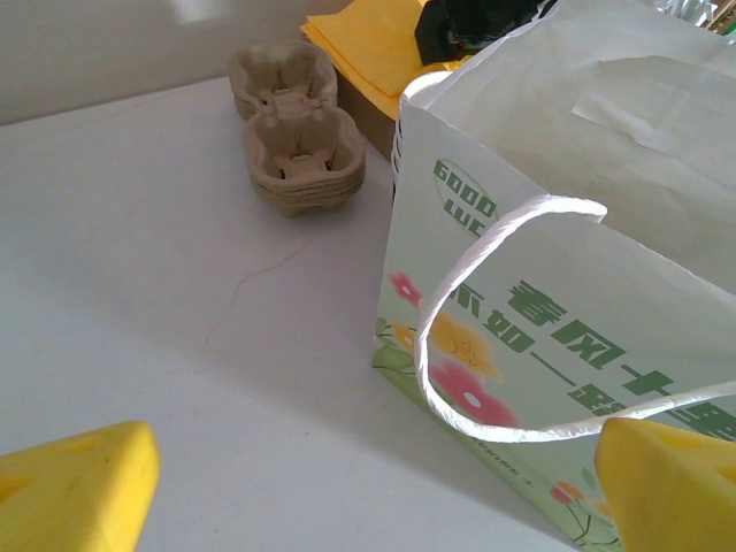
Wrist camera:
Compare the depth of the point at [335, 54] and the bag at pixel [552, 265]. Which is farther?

The point at [335, 54] is further away.

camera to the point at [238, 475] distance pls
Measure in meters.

The depth is 0.322 m.

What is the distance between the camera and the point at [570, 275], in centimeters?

14.7 cm or so.

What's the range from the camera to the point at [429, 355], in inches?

I'd estimate 10.9 in.

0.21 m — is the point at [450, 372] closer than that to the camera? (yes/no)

No.

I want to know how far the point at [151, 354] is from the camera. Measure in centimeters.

36.5 cm.

